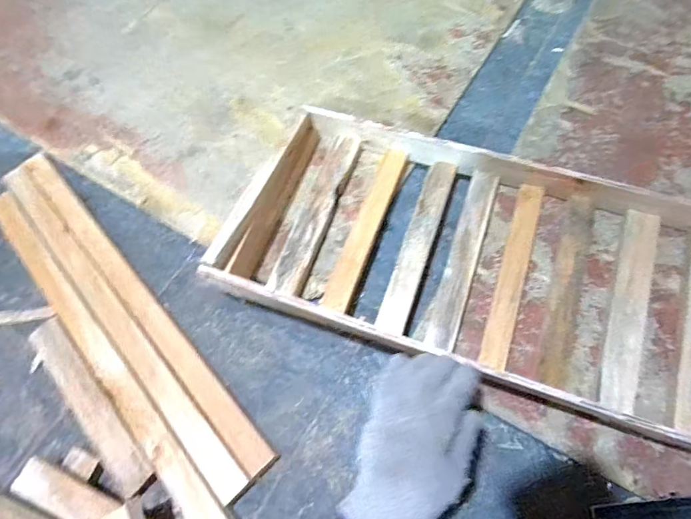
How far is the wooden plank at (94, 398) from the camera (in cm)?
52.8
